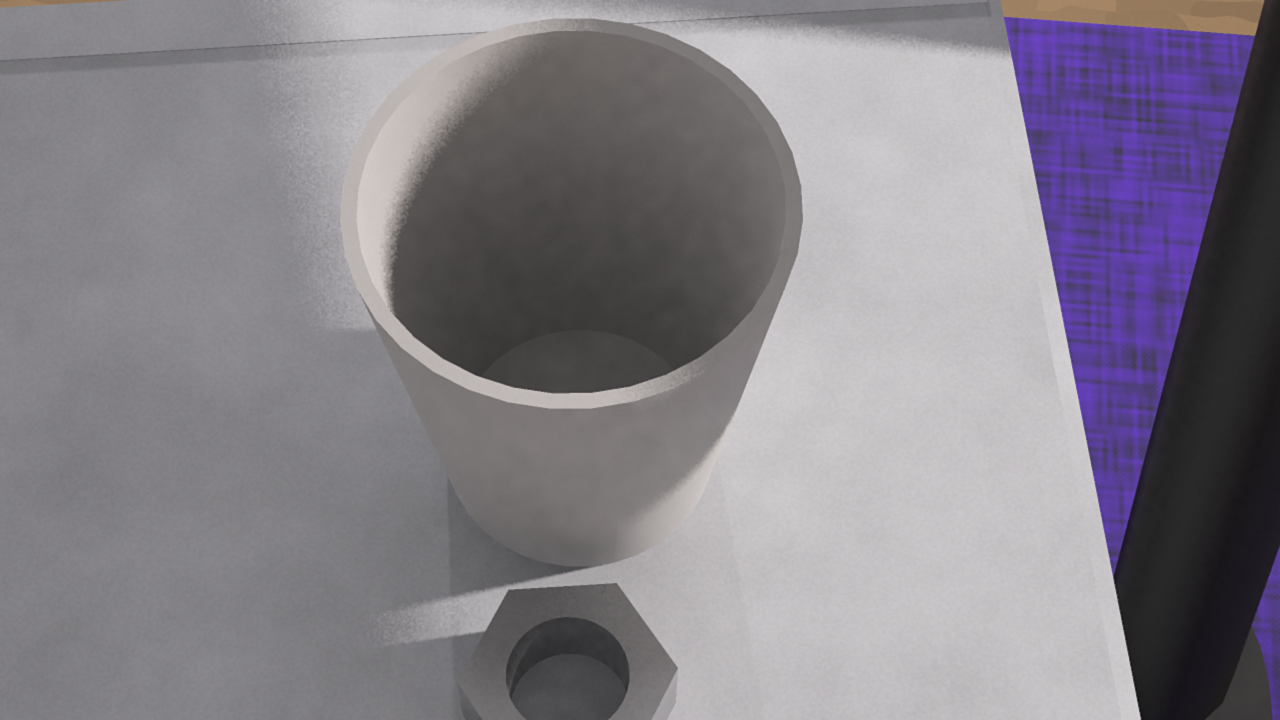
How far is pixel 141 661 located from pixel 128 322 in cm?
8.3

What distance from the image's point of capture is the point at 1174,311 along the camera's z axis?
3.616ft

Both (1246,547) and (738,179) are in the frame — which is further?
(1246,547)

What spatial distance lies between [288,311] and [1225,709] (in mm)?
405

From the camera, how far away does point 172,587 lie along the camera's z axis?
1.577ft

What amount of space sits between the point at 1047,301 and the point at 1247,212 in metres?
0.104

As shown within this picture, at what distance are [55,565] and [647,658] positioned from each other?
132mm

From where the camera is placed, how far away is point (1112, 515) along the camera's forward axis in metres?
1.049

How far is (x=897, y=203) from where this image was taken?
1.735 ft

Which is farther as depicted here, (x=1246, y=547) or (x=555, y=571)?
(x=1246, y=547)

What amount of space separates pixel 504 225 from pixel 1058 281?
68.1 centimetres

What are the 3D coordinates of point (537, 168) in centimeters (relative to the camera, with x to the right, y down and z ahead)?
(-2.1, -3.9, 46.1)

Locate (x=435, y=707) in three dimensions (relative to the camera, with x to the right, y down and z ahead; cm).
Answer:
(-4.3, 7.2, 46.8)

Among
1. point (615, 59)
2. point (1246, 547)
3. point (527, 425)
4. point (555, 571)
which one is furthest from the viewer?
point (1246, 547)

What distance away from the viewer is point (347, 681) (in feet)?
1.544

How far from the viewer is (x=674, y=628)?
0.477 m

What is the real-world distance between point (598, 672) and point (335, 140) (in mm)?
149

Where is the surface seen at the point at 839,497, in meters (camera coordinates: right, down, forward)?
(0.044, 0.030, 0.492)

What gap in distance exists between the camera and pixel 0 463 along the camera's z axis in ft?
1.622

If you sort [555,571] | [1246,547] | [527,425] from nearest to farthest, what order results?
1. [527,425]
2. [555,571]
3. [1246,547]

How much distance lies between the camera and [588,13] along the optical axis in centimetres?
55.4

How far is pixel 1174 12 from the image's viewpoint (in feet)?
7.196
